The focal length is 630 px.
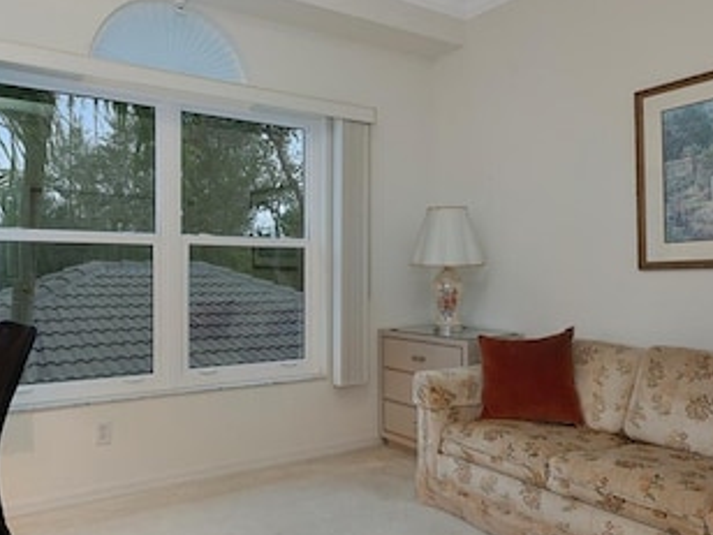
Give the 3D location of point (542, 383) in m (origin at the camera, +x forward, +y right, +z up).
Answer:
(3.10, 0.89, -0.57)

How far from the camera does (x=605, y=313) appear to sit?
11.7 ft

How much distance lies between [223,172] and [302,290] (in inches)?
36.3

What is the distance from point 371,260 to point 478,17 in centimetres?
174

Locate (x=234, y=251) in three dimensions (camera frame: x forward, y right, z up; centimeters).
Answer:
(383, -76, 9)

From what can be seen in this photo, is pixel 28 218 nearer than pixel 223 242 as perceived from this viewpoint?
Yes

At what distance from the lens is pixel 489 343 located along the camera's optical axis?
3.28m

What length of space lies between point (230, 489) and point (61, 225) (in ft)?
5.49

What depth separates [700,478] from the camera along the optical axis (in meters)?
2.30

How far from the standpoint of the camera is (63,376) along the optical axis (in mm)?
3186

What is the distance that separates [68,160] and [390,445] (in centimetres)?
267

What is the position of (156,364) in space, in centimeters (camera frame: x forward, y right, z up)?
(348, -115, -56)

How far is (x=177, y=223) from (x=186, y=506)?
1.54 metres

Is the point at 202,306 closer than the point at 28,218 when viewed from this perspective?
No

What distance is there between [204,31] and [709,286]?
116 inches

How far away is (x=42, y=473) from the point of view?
9.79 ft

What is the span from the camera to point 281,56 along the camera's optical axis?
12.6 feet

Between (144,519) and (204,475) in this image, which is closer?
(144,519)

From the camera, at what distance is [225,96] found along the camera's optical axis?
356cm

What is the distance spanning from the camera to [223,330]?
12.4ft

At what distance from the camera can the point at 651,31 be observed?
336 centimetres
